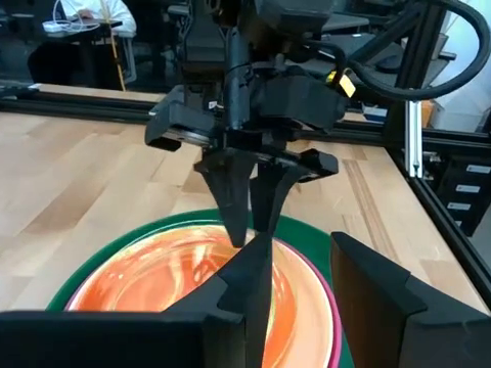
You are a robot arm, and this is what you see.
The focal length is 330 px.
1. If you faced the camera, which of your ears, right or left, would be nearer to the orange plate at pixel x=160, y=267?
Right.
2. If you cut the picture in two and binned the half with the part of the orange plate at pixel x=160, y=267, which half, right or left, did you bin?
Left.
